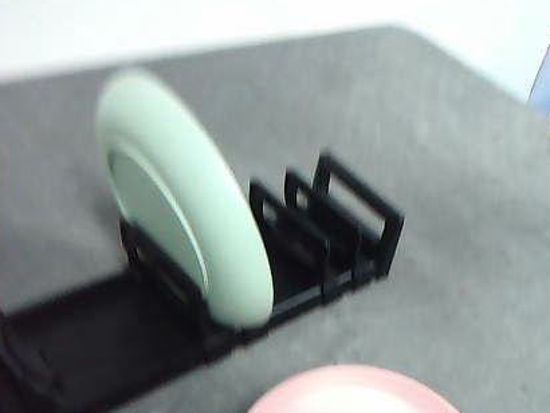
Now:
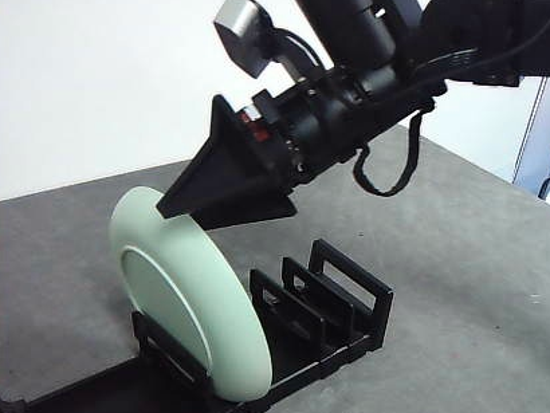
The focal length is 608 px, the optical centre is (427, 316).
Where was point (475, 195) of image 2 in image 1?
[493, 116]
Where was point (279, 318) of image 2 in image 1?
[280, 237]
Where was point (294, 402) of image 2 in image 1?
[294, 331]
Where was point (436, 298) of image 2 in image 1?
[447, 227]
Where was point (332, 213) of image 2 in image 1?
[339, 126]
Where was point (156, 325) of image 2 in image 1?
[146, 237]
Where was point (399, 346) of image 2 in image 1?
[406, 277]
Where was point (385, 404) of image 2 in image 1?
[389, 338]
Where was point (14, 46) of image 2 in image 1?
out of view
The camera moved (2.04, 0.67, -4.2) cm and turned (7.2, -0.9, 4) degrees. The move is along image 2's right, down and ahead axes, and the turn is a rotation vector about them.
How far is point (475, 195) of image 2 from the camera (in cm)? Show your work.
Match in image 1: (493, 116)
Lens distortion: small
Without the rotation = (493, 116) rotated by (-7.2, 0.9, -4) degrees = (489, 193)
Disparity in x = 489 - 475 = 14 px
Pixels from centre = 489 - 427 = 62 px
Depth = (focal length · move right - pixels from centre · move ahead) / disparity = (608 · 2.04 - 62 · (-4.2)) / 14 = (1240.32 - (-260.4)) / 14 = 1500.72 / 14 = 107.2 cm
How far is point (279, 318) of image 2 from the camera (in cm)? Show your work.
Match in image 1: (280, 237)
Lens distortion: small
Without the rotation = (280, 237) rotated by (-7.2, 0.9, -4) degrees = (289, 324)
Disparity in x = 289 - 279 = 10 px
Pixels from centre = 289 - 427 = -138 px
Depth = (focal length · move right - pixels from centre · move ahead) / disparity = (608 · 2.04 - (-138) · (-4.2)) / 10 = (1240.32 - 579.6) / 10 = 660.72 / 10 = 66.1 cm
